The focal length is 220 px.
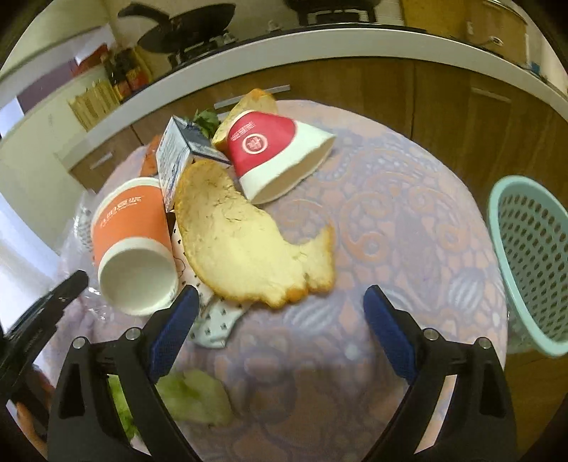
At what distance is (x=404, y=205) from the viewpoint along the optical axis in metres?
0.140

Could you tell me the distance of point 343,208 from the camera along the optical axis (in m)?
0.153

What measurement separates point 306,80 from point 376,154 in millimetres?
227

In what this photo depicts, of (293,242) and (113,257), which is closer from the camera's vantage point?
(113,257)

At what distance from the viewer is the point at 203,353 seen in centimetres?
11.6

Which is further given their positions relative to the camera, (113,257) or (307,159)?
(307,159)

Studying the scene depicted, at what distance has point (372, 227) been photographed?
13.9 centimetres

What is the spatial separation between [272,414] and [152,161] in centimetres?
32.0

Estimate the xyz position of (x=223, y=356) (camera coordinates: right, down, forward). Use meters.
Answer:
(-0.036, 0.076, 0.113)

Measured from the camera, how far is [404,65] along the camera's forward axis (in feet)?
0.806

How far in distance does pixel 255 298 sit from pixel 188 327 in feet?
0.127

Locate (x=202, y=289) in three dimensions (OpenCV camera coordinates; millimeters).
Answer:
(-49, 35, 122)

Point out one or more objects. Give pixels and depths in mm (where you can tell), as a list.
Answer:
- lettuce scrap (191, 394): 82 mm
- dotted paper napkin (213, 323): 116 mm
- round table (390, 220): 137 mm
- teal mesh basket (529, 263)
- orange cup (131, 220): 117 mm
- red-and-white cup (273, 149): 167 mm

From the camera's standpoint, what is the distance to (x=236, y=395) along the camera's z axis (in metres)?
0.097

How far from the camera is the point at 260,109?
0.205m

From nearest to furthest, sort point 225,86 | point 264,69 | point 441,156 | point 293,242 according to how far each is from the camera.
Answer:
point 293,242
point 264,69
point 225,86
point 441,156

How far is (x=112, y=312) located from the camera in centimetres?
14.8

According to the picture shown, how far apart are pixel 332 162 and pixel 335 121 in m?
0.076
